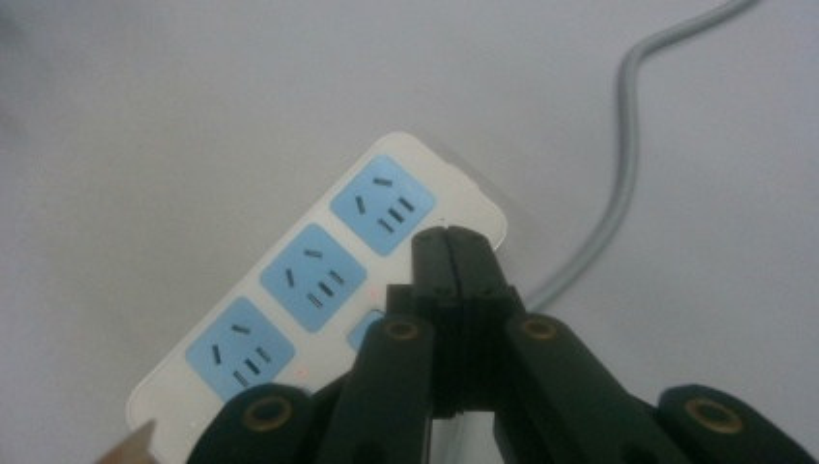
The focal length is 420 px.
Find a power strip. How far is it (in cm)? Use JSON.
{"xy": [281, 333], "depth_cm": 16.9}
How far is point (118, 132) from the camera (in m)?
0.22
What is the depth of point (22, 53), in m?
0.23
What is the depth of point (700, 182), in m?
0.20
